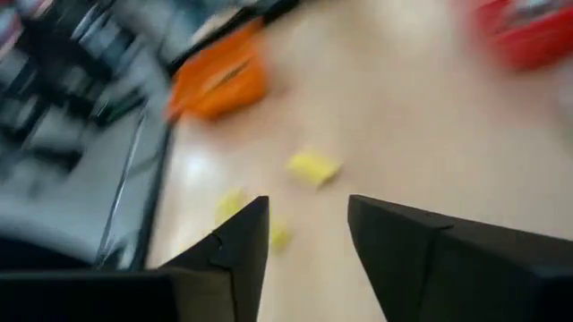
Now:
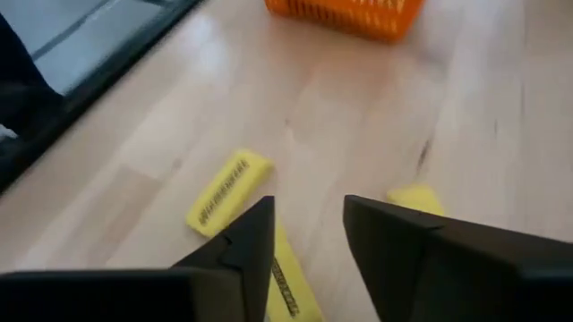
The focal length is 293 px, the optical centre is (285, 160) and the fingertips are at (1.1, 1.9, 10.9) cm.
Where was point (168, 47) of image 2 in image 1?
[167, 179]
